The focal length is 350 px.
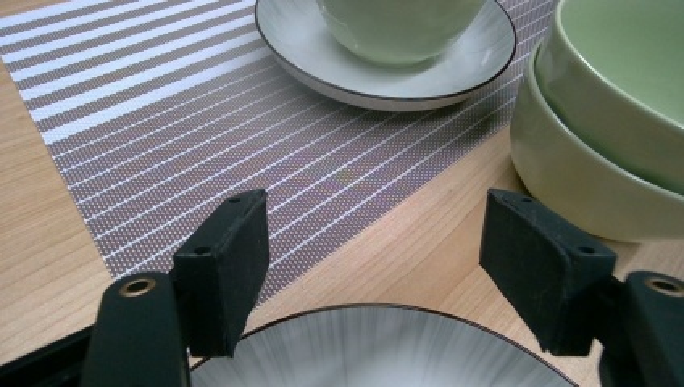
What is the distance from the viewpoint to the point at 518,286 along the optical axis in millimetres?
85

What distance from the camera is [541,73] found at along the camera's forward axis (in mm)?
154

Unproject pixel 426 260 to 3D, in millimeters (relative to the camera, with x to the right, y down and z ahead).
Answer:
(41, 33, 173)

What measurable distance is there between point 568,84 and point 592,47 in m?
0.080

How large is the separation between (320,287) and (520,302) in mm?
96

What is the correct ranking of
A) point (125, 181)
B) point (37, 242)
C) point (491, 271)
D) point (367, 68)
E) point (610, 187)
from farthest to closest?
point (367, 68) > point (125, 181) > point (37, 242) > point (610, 187) > point (491, 271)

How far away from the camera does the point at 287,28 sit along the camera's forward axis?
25.6 centimetres

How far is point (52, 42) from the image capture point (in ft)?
0.818

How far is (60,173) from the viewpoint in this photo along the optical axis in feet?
0.617

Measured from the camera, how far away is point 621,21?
0.596 ft

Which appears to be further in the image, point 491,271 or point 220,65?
point 220,65

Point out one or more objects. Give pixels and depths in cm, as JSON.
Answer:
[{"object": "grey plate", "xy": [379, 352], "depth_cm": 12.5}]

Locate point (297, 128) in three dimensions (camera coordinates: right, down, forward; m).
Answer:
(-0.028, -0.041, 0.218)

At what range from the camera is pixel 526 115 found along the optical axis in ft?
0.539

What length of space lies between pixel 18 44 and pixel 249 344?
11.17 inches

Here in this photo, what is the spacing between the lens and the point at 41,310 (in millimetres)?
148

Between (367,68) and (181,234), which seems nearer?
(181,234)

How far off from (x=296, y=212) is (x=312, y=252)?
25 millimetres
